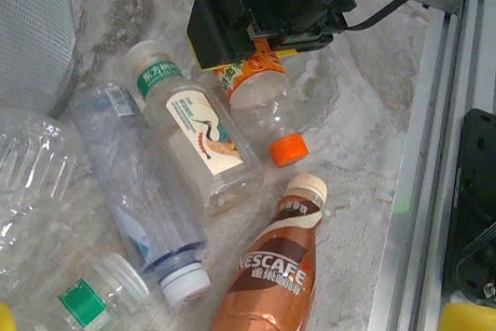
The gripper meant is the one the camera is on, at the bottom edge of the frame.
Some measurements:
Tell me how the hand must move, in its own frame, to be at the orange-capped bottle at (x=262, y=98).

right by 3.3 cm, down by 3.0 cm and forward by 28.3 cm

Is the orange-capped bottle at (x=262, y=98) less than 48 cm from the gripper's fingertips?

yes

